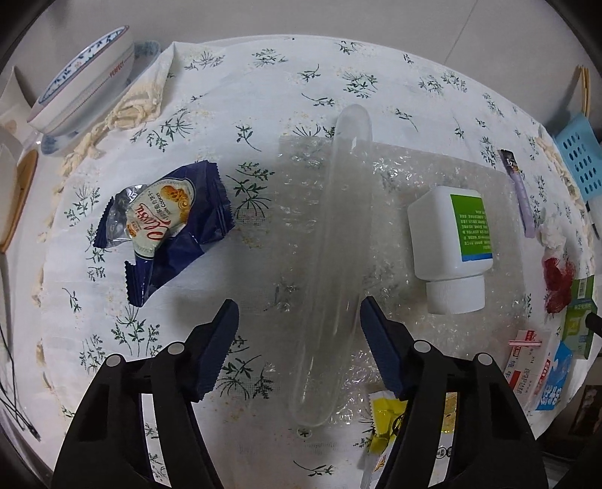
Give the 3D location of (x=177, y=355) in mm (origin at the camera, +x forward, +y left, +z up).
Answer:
(69, 43, -39)

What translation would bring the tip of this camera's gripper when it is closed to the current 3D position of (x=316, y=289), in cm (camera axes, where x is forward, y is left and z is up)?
(0.2, -1.1, 1.0)

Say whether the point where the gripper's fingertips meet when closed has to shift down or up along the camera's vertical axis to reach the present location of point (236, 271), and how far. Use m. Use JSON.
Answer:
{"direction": "up", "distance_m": 0.021}

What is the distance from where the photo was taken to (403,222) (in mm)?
145

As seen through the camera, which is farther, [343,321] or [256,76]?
[256,76]

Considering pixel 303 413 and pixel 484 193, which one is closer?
pixel 303 413

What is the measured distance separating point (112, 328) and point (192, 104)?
197 mm

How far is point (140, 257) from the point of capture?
97 mm

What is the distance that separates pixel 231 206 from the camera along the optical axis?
143mm

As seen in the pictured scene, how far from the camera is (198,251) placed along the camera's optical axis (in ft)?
0.391

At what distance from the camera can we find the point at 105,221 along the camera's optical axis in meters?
0.110

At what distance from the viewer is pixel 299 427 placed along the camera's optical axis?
4.40 inches

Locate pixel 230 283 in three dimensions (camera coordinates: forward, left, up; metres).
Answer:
(0.132, 0.040, -0.021)

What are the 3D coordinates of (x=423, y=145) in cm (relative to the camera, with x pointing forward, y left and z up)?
(16.4, -10.7, 8.7)

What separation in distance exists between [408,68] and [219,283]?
0.995 feet

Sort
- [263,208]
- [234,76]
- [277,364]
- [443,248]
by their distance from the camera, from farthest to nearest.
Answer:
[234,76], [263,208], [277,364], [443,248]

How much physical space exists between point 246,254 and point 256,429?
112 millimetres

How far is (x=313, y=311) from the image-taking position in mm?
130

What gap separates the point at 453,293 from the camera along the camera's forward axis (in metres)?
0.098

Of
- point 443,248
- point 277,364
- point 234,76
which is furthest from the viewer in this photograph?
point 234,76

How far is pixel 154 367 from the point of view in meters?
0.061

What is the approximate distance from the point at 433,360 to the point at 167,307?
14.4 centimetres

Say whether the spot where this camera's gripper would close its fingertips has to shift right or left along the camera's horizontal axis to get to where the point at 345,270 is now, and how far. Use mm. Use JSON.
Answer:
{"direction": "right", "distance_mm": 28}

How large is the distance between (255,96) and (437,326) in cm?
23.0

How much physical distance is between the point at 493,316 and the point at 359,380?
12.2cm

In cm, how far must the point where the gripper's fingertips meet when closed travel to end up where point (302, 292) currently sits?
0.9

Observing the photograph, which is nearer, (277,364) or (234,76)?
(277,364)
